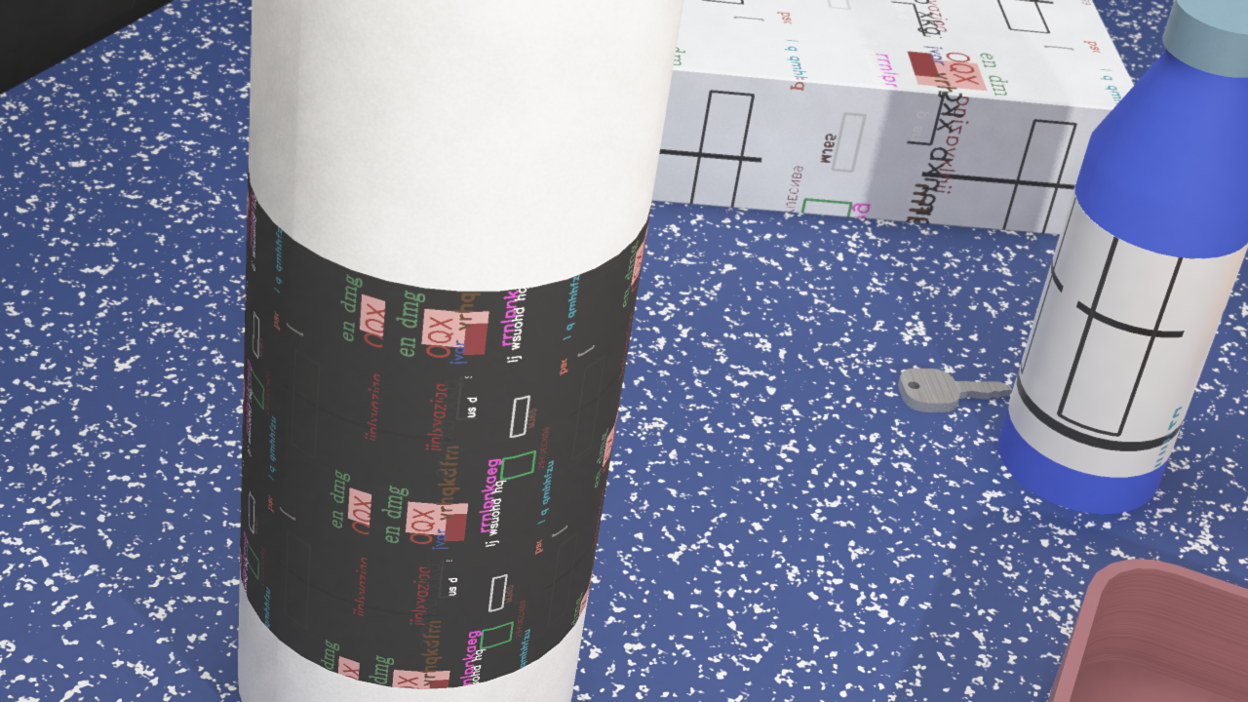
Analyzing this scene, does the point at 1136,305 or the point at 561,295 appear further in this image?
the point at 1136,305

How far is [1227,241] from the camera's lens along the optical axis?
573mm

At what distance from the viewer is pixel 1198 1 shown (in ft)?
1.824

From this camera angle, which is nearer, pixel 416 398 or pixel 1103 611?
pixel 416 398

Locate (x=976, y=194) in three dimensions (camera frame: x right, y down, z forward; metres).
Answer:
(0.129, -0.057, 0.745)

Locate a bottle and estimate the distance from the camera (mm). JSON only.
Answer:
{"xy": [1139, 274], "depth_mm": 578}

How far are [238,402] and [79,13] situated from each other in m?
0.244

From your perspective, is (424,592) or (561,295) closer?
(561,295)

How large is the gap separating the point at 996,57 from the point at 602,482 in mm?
330

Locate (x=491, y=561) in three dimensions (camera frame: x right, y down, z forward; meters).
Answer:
(-0.030, 0.047, 0.461)

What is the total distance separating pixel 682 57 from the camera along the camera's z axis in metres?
0.715

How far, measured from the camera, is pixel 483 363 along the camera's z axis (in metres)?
0.424

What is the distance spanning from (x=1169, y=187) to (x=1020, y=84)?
0.176 meters

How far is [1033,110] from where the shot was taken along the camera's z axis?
72.5 cm

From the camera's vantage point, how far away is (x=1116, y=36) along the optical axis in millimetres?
899

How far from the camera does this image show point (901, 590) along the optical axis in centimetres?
59.0

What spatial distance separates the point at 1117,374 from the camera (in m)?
0.598

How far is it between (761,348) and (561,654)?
199 mm
